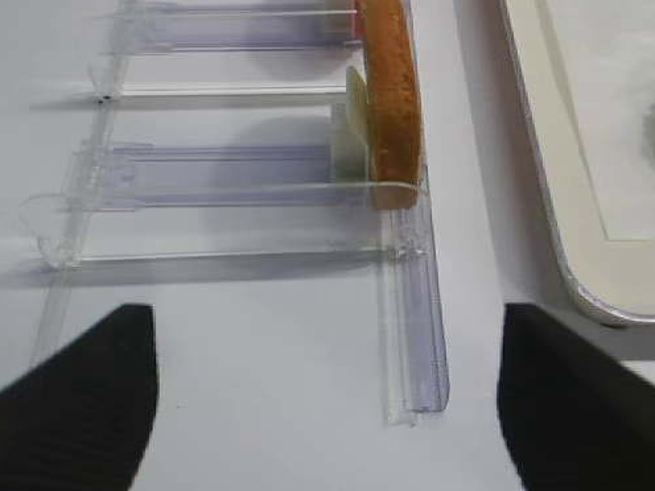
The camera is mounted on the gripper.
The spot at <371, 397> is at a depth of 28.0 centimetres.
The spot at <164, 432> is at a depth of 27.6 centimetres.
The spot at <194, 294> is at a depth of 30.8 centimetres.
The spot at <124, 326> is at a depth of 10.5 centimetres.
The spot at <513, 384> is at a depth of 11.4 centimetres.
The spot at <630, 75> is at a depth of 36.6 centimetres.
